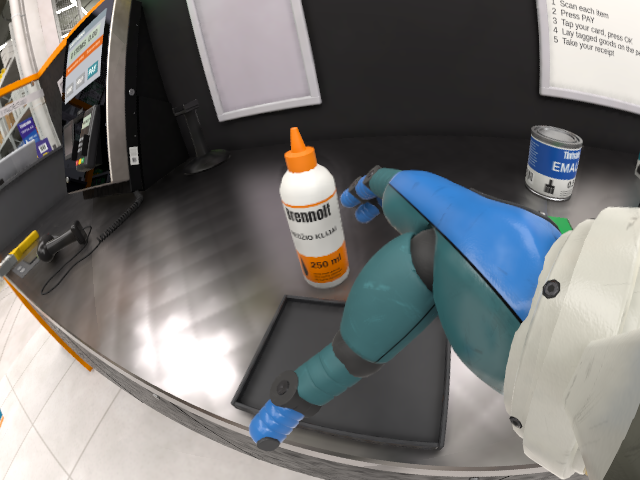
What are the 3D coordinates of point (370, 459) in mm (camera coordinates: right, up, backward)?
(36, -158, -165)

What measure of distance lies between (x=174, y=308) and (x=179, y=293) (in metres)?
0.027

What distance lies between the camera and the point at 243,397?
0.718 feet

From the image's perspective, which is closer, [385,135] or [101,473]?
[385,135]

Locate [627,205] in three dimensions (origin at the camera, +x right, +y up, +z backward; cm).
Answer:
(54.7, 6.1, -30.4)

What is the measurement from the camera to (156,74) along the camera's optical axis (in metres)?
0.730

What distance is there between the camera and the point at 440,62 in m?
0.546

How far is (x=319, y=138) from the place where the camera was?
76.4 centimetres

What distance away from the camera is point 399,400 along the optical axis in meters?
0.195

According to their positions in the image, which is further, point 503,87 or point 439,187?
point 503,87

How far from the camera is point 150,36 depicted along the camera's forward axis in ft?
2.176

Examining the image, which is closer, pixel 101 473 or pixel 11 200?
pixel 101 473

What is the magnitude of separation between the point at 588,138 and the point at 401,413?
0.821 m

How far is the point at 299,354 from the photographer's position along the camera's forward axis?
0.248 m

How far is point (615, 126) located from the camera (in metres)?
0.439

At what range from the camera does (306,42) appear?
1.940 ft

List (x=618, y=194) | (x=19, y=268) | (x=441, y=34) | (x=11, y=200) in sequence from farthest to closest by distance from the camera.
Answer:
1. (x=11, y=200)
2. (x=19, y=268)
3. (x=441, y=34)
4. (x=618, y=194)

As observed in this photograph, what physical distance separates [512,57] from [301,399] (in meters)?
0.760

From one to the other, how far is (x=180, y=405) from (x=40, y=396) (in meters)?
2.118

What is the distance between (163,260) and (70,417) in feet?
5.362

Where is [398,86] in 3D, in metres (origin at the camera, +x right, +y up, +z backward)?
(0.189, 0.370, -0.615)

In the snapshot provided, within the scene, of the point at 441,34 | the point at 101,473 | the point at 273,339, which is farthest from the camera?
the point at 101,473

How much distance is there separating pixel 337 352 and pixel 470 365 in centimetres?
5.2
